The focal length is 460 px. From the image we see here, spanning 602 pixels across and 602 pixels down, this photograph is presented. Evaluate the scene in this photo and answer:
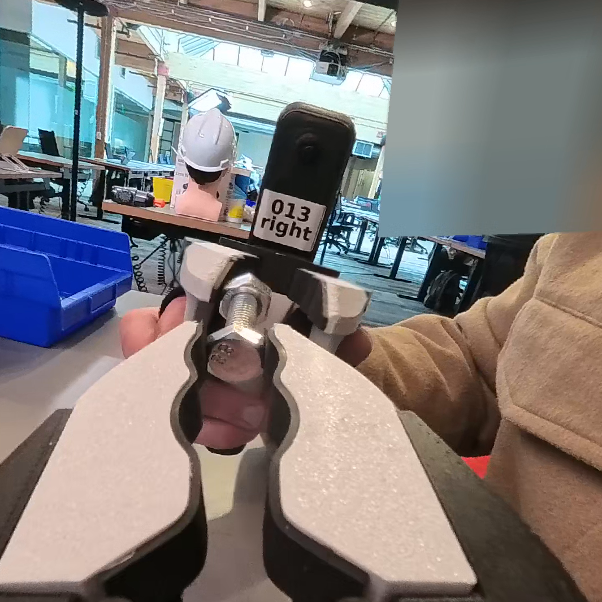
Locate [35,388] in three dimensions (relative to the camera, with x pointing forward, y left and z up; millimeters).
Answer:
(370, 239, -78)

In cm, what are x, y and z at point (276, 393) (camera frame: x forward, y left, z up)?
(9.9, 0.6, -2.1)

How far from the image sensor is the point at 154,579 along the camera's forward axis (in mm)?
61

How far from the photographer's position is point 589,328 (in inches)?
11.33

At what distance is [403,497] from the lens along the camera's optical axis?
0.074 m

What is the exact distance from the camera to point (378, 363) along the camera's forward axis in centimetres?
38.4

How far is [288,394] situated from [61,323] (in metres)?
0.428

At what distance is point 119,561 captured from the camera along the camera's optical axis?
0.057 meters

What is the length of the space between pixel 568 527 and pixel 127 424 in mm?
272

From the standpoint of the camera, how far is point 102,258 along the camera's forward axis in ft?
2.031

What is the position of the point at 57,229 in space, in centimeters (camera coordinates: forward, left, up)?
(61.4, 34.4, 9.9)

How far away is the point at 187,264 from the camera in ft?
0.558

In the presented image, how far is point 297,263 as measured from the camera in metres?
0.249

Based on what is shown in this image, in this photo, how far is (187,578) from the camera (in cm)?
6.8
